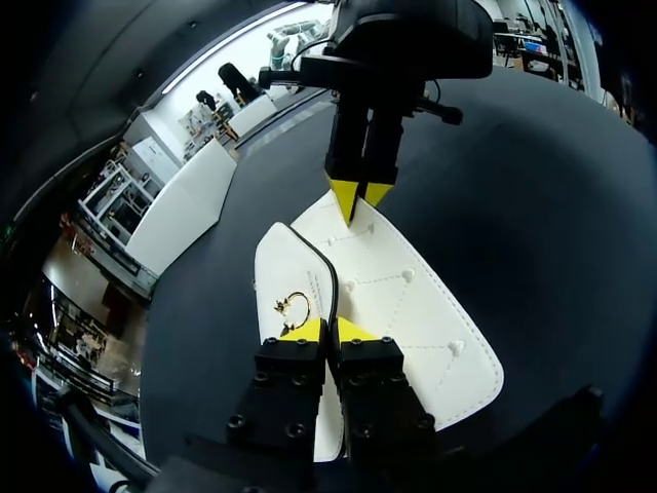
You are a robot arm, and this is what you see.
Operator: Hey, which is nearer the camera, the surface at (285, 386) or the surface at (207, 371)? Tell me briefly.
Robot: Going with the surface at (285, 386).
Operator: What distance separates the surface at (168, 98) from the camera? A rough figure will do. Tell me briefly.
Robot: That's 336 cm.
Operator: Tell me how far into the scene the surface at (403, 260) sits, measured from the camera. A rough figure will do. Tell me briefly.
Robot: About 13 cm.
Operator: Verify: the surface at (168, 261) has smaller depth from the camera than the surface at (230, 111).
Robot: Yes
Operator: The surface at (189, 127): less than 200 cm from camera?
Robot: No
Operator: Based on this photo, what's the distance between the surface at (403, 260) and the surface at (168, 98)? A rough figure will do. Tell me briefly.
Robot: Looks like 634 cm.
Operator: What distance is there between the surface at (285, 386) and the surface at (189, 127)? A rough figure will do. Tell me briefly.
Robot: The distance is about 624 cm.
